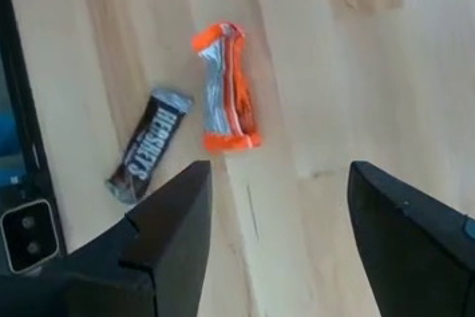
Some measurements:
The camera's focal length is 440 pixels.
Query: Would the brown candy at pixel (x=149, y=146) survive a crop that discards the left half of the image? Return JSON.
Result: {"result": "no"}
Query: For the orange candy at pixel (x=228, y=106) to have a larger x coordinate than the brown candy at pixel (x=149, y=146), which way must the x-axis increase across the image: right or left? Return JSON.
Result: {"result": "right"}
